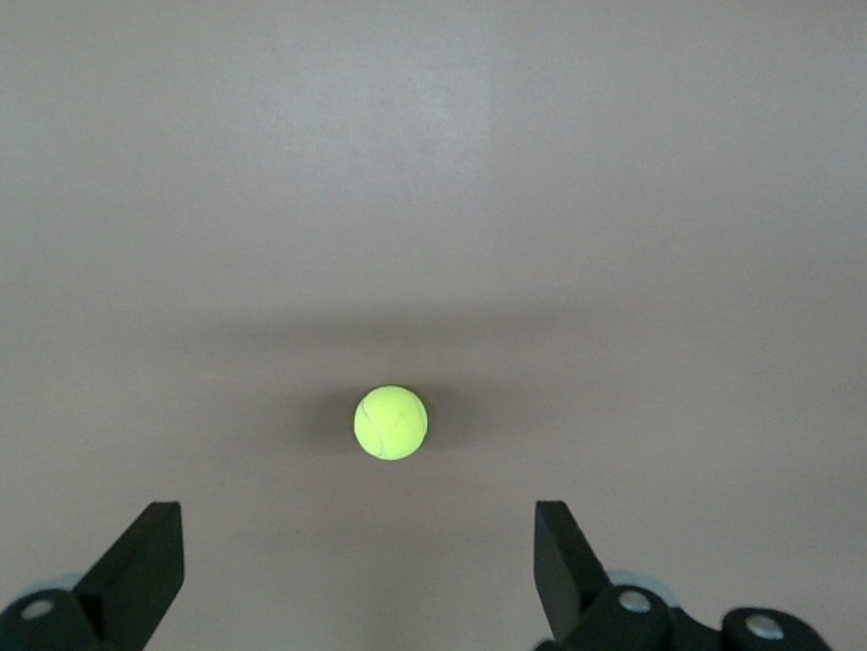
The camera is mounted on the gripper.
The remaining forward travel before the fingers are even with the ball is 0.333 metres.
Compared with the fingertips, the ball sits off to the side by 0.004 metres right.
